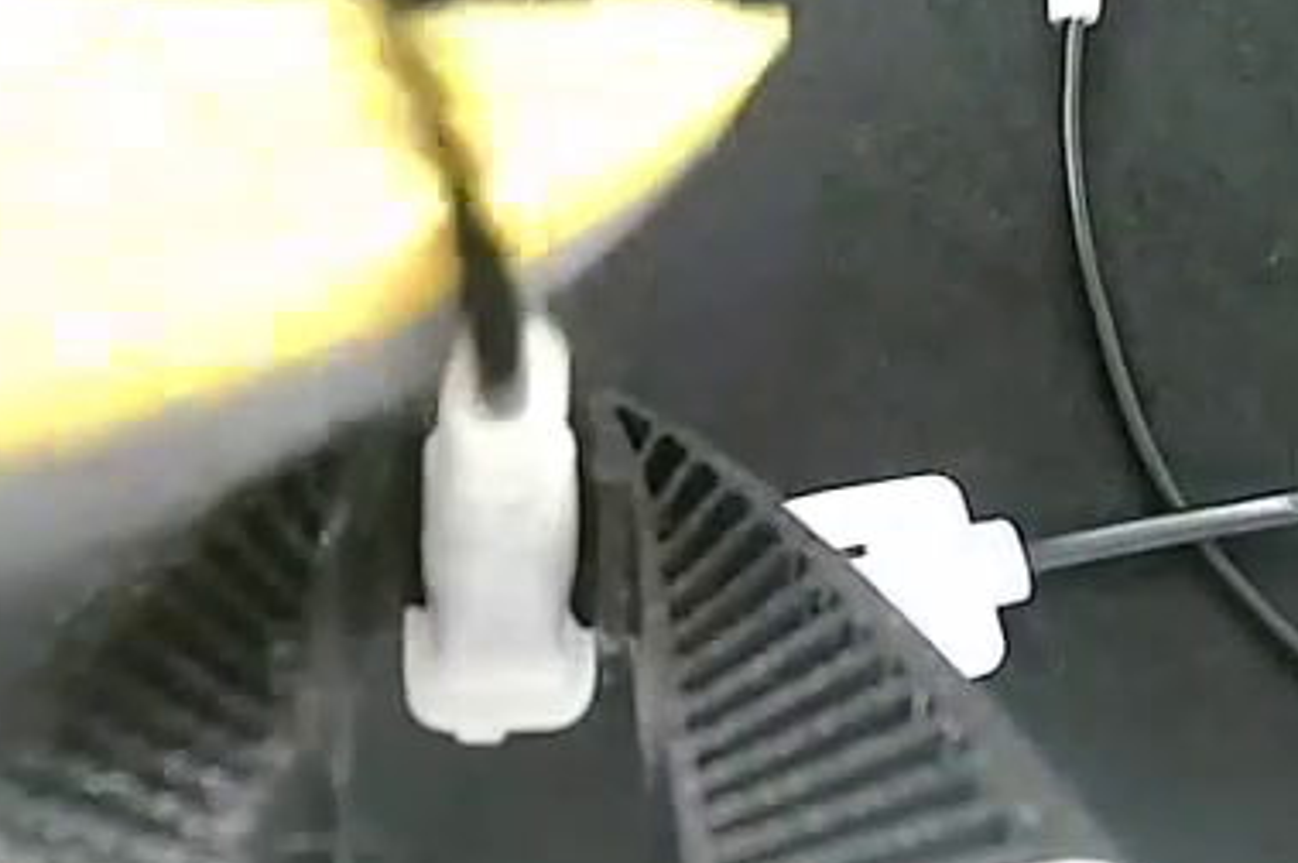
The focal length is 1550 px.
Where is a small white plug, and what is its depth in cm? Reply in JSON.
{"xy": [501, 652], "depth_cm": 12.0}
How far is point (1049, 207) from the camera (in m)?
0.24
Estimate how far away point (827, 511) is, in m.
0.22
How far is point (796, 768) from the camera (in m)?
0.09
